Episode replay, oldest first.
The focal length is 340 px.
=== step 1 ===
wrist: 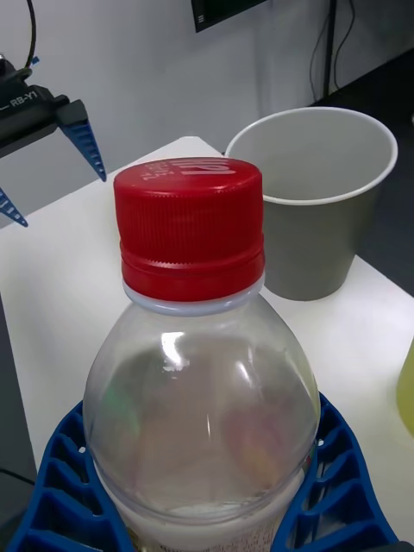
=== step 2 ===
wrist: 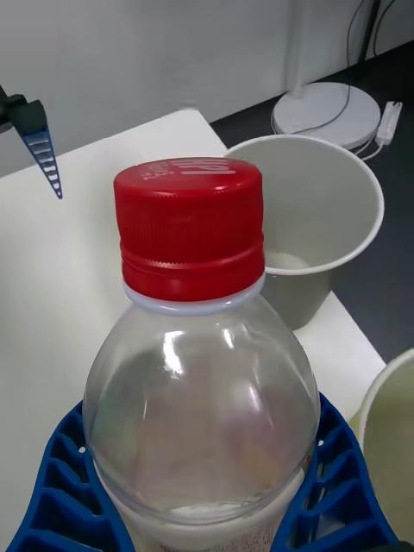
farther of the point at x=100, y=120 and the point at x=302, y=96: the point at x=302, y=96
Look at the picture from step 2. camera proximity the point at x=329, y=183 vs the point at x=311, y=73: the point at x=329, y=183
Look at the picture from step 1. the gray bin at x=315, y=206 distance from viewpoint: 0.37 m
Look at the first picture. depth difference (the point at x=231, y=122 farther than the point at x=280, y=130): 1.58 m
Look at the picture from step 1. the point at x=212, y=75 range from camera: 1.80 m
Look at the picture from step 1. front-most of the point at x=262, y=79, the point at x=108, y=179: the point at x=108, y=179
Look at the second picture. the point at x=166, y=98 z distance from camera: 1.76 m
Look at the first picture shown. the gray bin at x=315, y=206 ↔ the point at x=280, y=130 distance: 0.20 m
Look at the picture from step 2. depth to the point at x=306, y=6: 1.66 m
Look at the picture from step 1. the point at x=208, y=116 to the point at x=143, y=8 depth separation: 0.53 m
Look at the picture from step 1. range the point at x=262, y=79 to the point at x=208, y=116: 0.40 m
